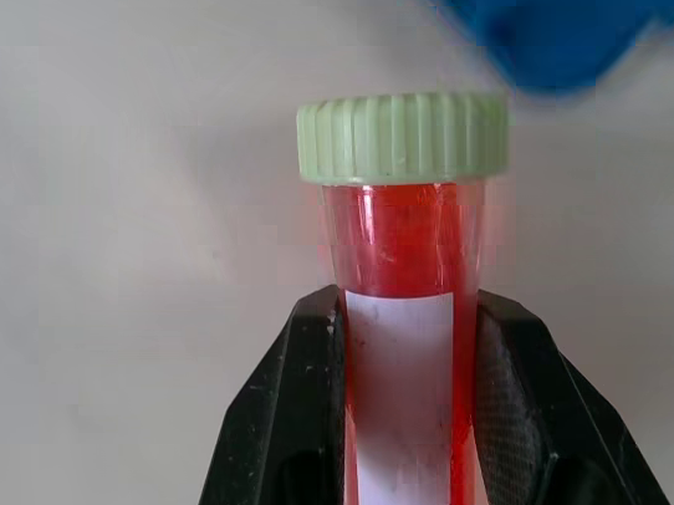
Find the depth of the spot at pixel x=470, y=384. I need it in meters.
0.089

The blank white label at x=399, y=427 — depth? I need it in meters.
0.085

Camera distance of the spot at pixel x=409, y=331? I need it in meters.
0.081

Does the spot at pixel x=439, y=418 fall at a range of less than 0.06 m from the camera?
no

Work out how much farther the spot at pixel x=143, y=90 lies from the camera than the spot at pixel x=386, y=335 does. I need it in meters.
0.032

